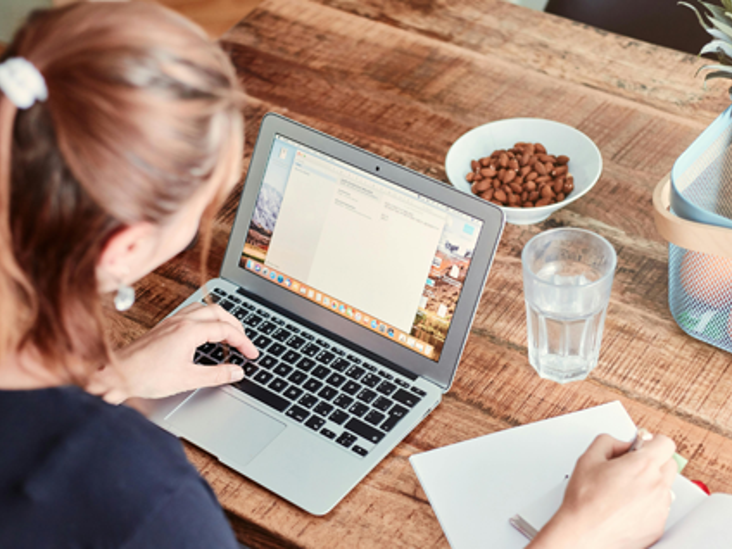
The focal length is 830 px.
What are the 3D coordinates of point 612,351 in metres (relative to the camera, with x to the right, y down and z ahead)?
(0.31, 0.10, 1.05)

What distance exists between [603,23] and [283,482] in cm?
139

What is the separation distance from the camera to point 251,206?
1103 mm

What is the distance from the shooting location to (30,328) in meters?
0.71

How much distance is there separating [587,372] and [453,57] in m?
0.68

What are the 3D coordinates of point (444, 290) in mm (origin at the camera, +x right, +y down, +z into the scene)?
(93, 19, 985)

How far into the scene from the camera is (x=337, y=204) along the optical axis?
1035 mm

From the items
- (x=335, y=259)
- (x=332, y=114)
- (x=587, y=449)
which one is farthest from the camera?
(x=332, y=114)

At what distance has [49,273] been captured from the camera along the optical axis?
69cm

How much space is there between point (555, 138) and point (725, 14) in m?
0.31

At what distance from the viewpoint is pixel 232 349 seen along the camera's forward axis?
3.48ft

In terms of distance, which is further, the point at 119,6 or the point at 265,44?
the point at 265,44

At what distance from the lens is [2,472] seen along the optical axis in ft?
2.38

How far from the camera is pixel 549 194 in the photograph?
118 centimetres

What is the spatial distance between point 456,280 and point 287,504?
0.32 meters

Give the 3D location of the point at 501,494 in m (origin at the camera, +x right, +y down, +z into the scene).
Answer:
(0.15, 0.24, 0.90)

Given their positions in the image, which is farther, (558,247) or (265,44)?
(265,44)

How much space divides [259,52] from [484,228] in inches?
29.1

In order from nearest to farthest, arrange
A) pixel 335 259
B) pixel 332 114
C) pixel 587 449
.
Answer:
pixel 587 449, pixel 335 259, pixel 332 114

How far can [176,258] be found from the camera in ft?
3.93

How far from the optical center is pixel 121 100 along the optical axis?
625 millimetres

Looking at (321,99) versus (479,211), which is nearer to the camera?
(479,211)

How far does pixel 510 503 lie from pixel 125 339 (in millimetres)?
530
